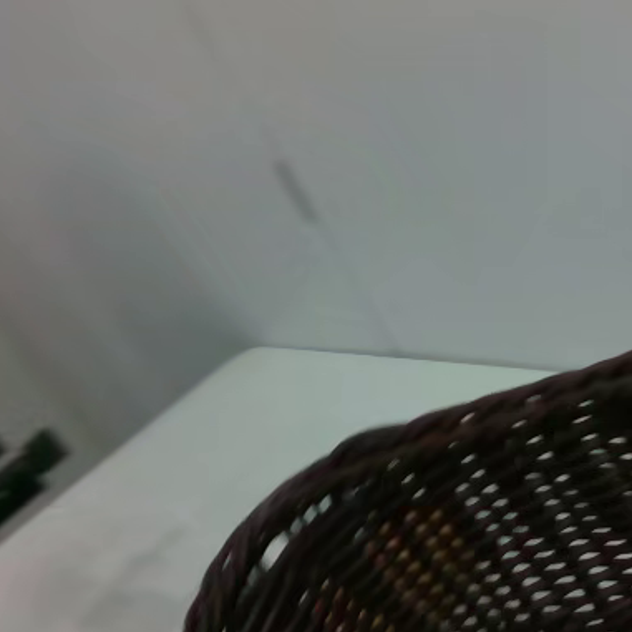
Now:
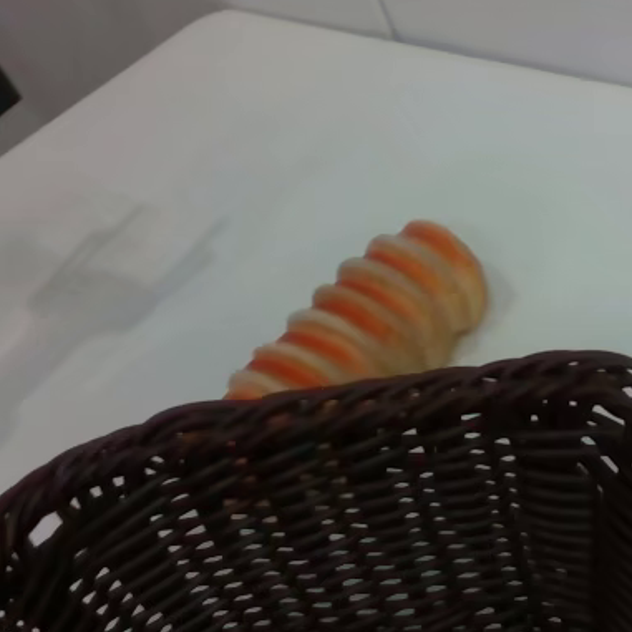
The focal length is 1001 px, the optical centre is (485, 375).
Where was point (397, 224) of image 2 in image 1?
hidden
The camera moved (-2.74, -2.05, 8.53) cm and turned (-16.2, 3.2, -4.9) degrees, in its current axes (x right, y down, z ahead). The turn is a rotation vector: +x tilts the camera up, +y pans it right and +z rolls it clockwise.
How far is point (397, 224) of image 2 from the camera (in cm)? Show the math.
In image 1: hidden, so can't triangulate
Estimated depth ~ 48.2 cm
